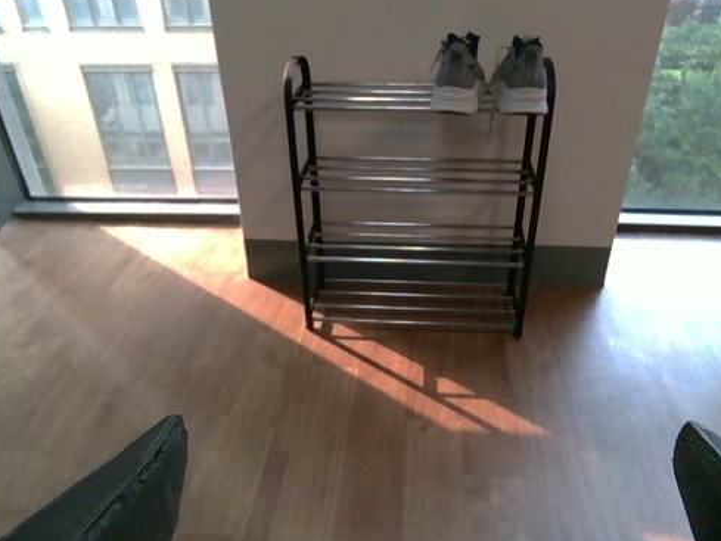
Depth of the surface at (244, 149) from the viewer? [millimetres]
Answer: 1371
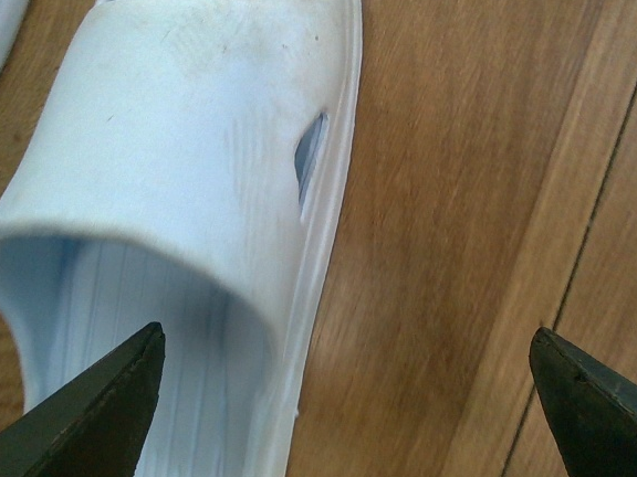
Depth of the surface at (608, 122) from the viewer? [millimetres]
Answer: 140
